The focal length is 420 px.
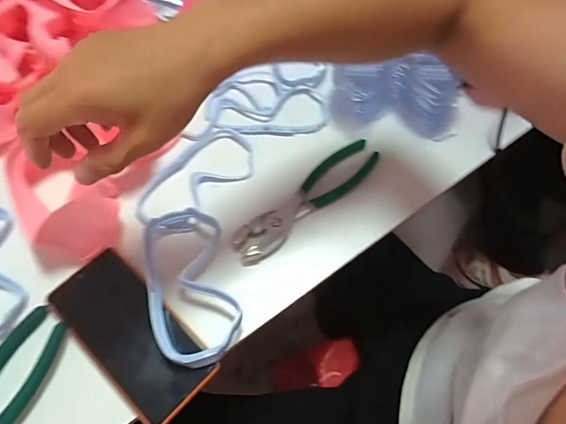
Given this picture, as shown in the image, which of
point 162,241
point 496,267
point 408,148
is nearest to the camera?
point 162,241

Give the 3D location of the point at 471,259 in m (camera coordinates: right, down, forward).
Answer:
(0.552, 0.140, 1.234)

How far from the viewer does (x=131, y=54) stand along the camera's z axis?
0.237 m

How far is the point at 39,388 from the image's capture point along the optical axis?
1.220 feet

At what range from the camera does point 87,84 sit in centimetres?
22.9

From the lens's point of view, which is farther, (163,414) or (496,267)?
(496,267)

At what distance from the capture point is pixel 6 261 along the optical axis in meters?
0.425

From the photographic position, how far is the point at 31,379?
0.366m

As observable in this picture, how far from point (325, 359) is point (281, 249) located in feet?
1.088

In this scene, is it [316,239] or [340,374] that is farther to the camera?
[340,374]

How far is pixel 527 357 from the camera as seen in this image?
26.7cm

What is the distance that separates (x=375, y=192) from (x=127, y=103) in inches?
12.26

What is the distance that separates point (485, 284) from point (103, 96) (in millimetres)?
1233

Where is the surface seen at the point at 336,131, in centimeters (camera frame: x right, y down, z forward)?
(6.5, -9.8, 51.1)

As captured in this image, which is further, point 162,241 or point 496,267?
point 496,267

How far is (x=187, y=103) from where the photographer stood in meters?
0.254

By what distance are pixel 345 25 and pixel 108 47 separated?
0.151 m

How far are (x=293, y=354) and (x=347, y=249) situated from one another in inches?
22.30

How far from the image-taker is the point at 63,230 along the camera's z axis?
38.4 centimetres

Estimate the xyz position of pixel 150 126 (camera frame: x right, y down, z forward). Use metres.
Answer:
(-0.079, -0.051, 0.250)

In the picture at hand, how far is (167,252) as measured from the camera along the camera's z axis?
0.420 metres

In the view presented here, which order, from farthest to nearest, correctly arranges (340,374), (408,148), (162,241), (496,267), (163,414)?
1. (496,267)
2. (340,374)
3. (408,148)
4. (162,241)
5. (163,414)

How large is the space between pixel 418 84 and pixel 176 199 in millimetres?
302
